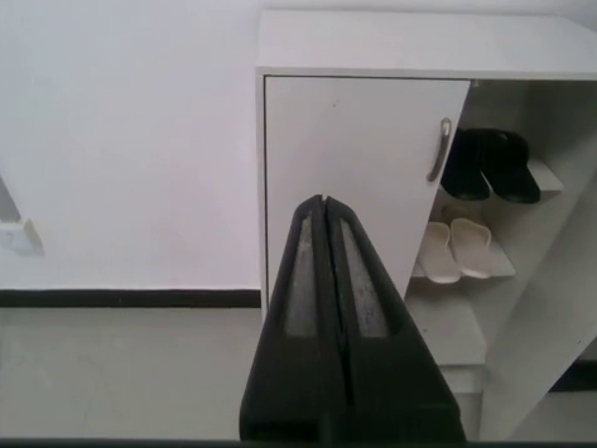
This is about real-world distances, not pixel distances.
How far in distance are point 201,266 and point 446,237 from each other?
0.52m

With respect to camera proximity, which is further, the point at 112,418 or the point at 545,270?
the point at 112,418

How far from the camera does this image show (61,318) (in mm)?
967

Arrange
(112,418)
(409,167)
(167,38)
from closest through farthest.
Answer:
(409,167), (167,38), (112,418)

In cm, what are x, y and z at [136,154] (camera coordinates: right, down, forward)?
(-29.2, -12.5, 74.2)

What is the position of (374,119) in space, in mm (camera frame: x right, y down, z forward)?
(82, -114, 456)

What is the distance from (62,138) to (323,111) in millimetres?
517

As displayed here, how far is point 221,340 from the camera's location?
3.110 ft

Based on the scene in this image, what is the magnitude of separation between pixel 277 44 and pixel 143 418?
2.453 ft

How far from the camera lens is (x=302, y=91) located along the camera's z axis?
428 millimetres

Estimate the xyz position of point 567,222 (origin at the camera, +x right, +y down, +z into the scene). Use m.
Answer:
(0.390, -0.002, 0.607)

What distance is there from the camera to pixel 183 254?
0.90 m

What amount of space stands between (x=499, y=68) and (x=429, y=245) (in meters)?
0.38

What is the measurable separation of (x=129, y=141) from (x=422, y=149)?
1.660 ft

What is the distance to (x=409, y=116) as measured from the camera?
0.46m

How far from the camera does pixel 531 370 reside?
0.72 metres

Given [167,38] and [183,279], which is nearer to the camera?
[167,38]

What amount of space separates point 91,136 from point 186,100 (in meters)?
0.19

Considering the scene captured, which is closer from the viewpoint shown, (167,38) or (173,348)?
(167,38)

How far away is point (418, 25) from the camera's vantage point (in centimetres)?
55.6

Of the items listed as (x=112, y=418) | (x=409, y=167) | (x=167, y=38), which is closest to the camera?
(x=409, y=167)

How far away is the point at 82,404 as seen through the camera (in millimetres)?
833

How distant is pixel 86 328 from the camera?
0.95 metres
